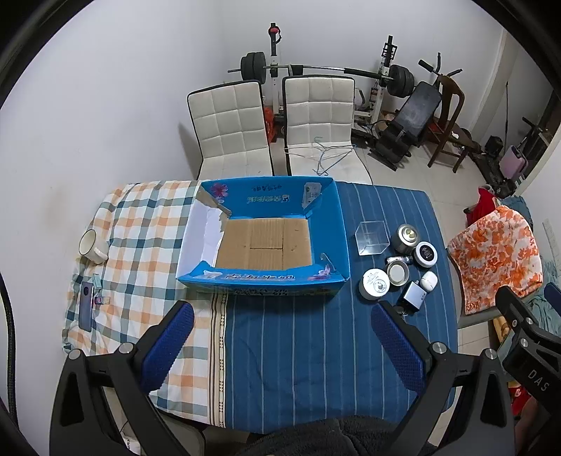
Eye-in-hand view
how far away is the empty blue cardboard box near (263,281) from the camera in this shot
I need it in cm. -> Roughly 38.9 cm from the viewpoint.
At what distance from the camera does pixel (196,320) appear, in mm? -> Estimated at 452 mm.
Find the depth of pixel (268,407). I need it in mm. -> Somewhere near 354 mm.
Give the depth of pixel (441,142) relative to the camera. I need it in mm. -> About 1461 mm.
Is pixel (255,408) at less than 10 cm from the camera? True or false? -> false
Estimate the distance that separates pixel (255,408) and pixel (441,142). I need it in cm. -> Straight line: 228.9 cm.
